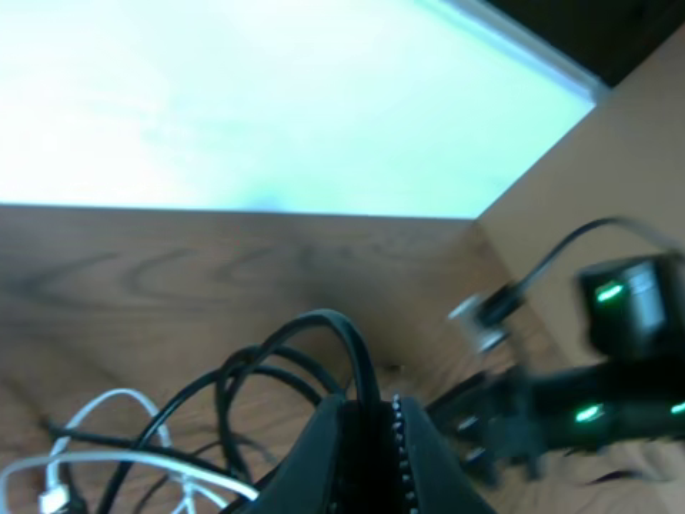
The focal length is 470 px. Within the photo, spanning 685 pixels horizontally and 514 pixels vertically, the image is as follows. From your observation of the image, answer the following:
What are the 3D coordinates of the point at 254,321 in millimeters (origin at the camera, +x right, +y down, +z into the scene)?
(-106, 79, 573)

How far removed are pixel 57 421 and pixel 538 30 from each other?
81.0 cm

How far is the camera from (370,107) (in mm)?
612

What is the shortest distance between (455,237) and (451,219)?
0.065 meters

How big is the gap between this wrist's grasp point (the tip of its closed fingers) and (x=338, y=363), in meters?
0.519

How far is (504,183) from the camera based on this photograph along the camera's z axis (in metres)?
1.006

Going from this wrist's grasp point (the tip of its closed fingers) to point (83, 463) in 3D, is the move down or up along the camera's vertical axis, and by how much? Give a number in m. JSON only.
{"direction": "down", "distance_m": 0.136}

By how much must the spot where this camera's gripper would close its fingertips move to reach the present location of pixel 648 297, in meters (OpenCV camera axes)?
(0.200, -0.006, 0.202)

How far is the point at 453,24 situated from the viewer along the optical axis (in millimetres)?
551

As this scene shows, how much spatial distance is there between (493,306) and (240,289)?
34.1cm

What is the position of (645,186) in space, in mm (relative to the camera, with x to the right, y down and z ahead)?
(562, -131, 820)

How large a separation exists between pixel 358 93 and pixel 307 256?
245 millimetres

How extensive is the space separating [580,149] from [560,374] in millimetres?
721

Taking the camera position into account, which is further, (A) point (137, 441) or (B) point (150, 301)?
(B) point (150, 301)

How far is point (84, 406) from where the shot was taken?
0.419 m

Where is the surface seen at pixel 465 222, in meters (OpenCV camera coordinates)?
(0.287, -0.081, 1.063)

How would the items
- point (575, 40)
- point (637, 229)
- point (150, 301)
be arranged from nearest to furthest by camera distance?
point (150, 301)
point (575, 40)
point (637, 229)

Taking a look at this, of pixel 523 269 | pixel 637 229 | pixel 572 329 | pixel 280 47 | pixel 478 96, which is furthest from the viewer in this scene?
pixel 523 269

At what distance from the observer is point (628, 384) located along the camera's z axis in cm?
30.7

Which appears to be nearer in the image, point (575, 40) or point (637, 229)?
point (575, 40)

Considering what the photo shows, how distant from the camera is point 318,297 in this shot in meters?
0.657

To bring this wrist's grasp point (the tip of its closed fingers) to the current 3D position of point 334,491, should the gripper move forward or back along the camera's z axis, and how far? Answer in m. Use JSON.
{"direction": "back", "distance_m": 0.030}

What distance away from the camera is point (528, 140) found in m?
0.886

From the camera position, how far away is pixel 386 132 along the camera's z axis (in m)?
0.670

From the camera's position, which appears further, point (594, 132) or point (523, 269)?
point (523, 269)

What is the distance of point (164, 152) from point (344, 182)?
286 mm

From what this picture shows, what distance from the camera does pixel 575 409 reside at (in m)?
0.314
